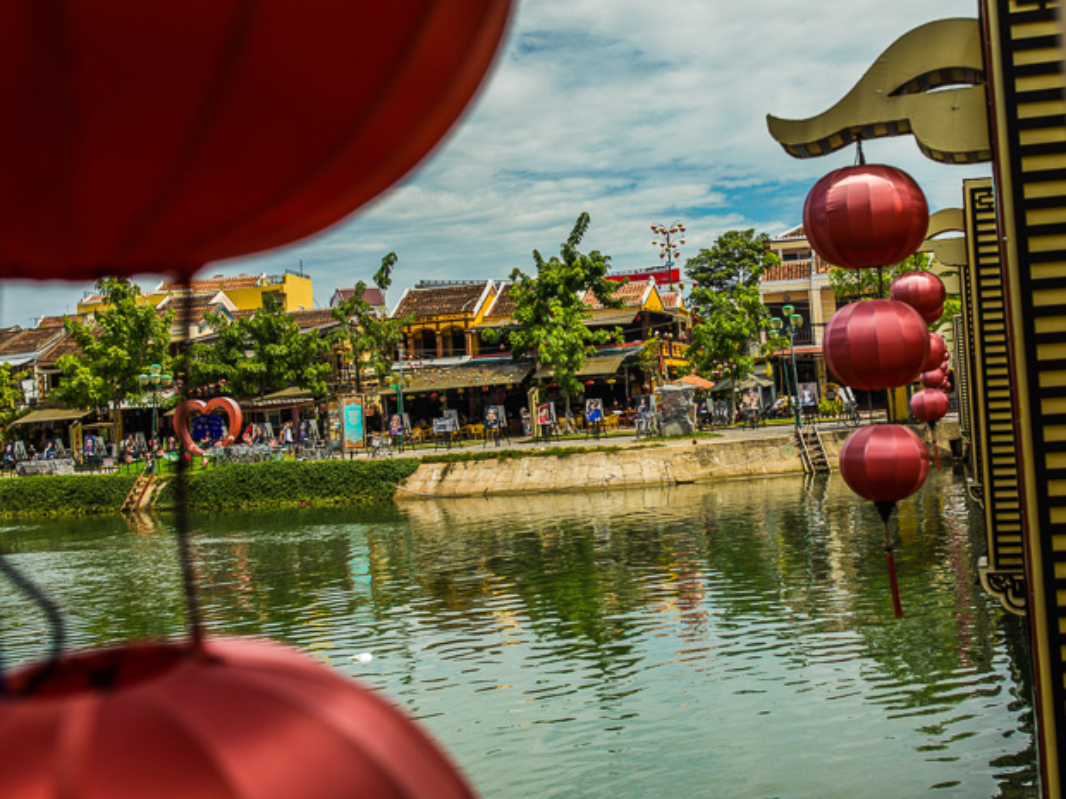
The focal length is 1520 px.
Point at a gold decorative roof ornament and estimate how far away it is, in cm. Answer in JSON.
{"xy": [908, 100], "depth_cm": 426.5}
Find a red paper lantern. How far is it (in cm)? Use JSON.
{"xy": [865, 215], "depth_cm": 453.7}
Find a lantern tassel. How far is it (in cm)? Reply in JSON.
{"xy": [891, 557], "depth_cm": 486.3}
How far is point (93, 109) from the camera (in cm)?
185.4
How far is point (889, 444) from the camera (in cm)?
484.8
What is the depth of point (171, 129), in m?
1.891
